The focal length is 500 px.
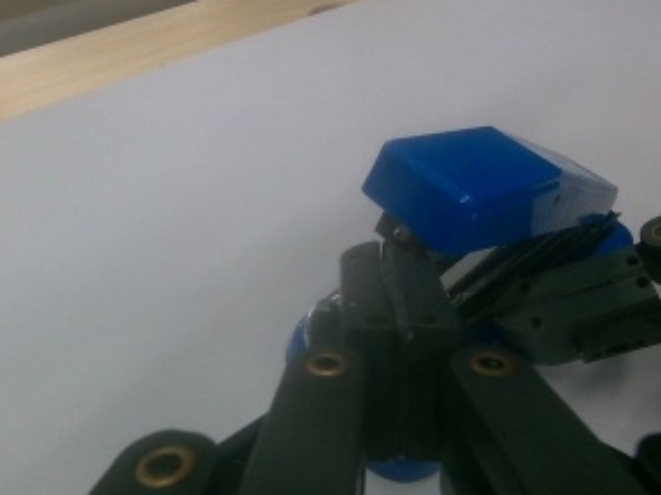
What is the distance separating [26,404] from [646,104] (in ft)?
1.022

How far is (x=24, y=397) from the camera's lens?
0.141m

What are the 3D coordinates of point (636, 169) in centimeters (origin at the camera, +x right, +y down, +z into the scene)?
(14.2, -3.6, 23.0)

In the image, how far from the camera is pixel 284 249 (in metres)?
0.184

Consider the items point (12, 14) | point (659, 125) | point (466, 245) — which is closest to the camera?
point (466, 245)

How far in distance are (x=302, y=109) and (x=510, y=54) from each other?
139mm

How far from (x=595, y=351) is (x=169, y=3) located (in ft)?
5.141

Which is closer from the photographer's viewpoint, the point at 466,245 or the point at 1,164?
the point at 466,245

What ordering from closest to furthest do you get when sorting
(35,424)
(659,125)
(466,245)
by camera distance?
1. (466,245)
2. (35,424)
3. (659,125)

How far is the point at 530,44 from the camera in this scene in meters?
0.306

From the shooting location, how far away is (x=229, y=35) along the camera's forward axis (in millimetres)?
335

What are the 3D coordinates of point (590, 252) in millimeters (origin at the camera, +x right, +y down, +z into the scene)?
(89, 2, 169)

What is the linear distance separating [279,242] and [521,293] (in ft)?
0.292

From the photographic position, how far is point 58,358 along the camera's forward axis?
0.150 meters

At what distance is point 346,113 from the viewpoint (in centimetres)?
24.4

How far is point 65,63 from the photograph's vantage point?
11.80 inches

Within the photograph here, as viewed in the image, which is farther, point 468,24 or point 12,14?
point 12,14

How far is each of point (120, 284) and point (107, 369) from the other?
0.032 meters

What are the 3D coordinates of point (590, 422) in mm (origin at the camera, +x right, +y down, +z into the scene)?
(77, 52, 146)

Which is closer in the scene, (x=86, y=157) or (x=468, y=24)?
(x=86, y=157)

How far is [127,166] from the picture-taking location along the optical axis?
20.8cm

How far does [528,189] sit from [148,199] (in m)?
0.148

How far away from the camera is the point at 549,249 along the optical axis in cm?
15.2
